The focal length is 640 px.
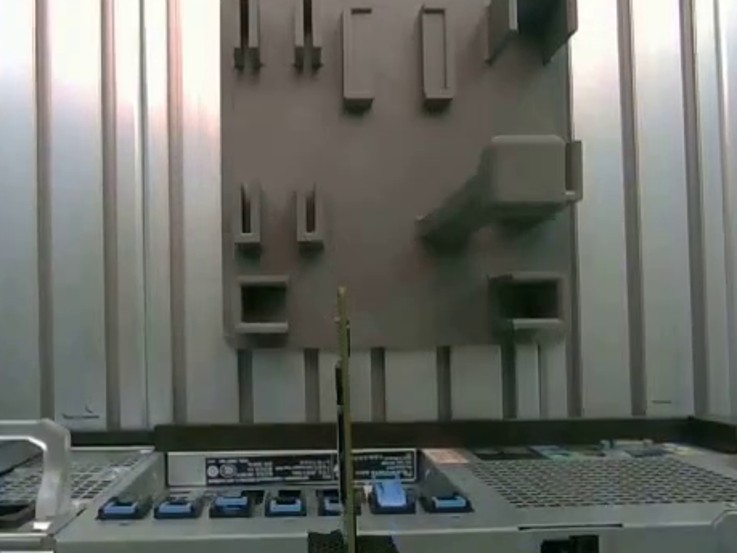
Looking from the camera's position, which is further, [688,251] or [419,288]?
[688,251]

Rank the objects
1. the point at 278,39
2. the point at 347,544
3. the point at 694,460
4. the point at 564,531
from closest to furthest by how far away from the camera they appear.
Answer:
the point at 347,544, the point at 564,531, the point at 694,460, the point at 278,39

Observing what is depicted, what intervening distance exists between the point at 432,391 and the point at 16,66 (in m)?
0.318

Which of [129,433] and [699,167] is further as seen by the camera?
[699,167]

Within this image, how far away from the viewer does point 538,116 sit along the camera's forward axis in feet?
1.313

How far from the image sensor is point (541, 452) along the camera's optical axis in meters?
0.348

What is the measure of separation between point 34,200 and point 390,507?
28.1cm

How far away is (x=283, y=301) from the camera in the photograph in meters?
0.368

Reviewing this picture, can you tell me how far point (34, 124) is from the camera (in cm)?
37.1

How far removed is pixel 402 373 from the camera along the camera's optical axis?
38.2 centimetres

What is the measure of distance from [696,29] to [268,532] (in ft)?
1.310

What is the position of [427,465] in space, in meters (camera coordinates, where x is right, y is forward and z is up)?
(0.031, 0.336, -0.100)

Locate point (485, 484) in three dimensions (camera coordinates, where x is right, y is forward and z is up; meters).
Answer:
(0.051, 0.278, -0.091)

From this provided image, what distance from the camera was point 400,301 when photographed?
1.251 feet

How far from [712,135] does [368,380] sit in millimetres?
261

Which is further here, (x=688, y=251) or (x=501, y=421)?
(x=688, y=251)

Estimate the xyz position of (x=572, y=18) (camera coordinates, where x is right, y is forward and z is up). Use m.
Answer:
(0.111, 0.368, 0.141)

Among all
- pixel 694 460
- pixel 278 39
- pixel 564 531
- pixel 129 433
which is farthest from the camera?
pixel 278 39

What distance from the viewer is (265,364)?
37.3cm

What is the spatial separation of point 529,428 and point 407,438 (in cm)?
7.1

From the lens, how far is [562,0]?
1.233 feet

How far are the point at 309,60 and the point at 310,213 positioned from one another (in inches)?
3.71

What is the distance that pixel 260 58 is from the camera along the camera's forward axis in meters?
0.383
